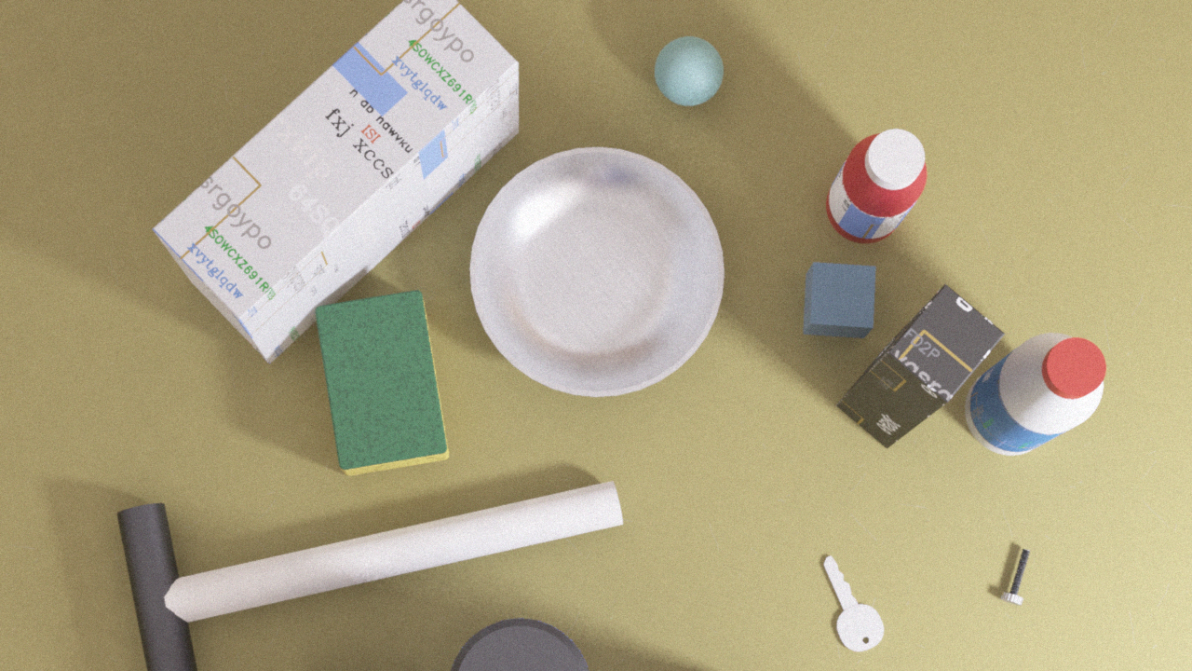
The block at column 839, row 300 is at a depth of 1.31 m.
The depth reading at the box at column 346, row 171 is 1.20 m.
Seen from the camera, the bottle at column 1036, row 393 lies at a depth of 1.20 m.
